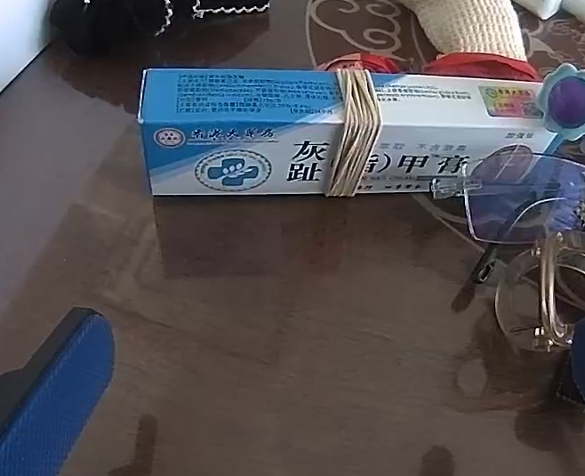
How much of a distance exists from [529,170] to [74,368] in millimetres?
143

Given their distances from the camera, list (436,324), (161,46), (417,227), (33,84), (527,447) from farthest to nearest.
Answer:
(161,46)
(33,84)
(417,227)
(436,324)
(527,447)

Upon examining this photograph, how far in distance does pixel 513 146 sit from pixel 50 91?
186mm

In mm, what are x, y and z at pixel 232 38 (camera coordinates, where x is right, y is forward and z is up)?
(-29, 244, 92)

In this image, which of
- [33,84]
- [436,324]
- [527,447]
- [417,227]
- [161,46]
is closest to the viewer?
[527,447]

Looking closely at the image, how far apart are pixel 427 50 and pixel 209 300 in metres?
0.168

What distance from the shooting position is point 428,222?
0.192 meters

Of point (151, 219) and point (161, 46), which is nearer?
point (151, 219)

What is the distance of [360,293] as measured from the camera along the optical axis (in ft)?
0.569

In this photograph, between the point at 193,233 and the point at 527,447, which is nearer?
the point at 527,447

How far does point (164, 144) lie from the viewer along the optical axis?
155 millimetres

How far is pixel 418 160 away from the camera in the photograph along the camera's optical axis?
0.569 feet

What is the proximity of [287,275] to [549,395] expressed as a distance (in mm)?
93

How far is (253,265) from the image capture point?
0.577 ft

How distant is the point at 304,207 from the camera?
0.191 m

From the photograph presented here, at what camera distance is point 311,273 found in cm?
17.6

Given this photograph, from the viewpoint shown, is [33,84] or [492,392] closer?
[492,392]

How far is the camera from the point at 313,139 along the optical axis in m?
0.160

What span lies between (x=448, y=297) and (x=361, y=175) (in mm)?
49

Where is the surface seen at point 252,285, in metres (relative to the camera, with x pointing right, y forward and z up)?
(-0.012, 0.172, -0.015)

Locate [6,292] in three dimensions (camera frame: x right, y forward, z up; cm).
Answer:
(-9.2, 16.0, -2.0)

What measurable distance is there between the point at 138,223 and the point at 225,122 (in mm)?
54

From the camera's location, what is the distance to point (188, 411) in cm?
14.7
